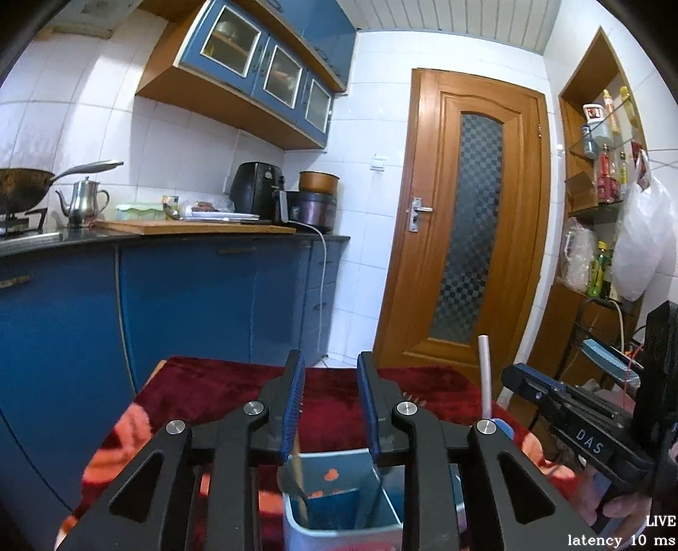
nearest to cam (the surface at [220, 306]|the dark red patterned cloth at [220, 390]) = the dark red patterned cloth at [220, 390]
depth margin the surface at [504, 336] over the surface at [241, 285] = 44.1 cm
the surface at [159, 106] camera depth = 69.7 cm
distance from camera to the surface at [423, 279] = 131.2 cm
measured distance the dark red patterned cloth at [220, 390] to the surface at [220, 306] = 44.1 cm
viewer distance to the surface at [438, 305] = 132.5 cm
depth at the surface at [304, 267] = 115.5 cm
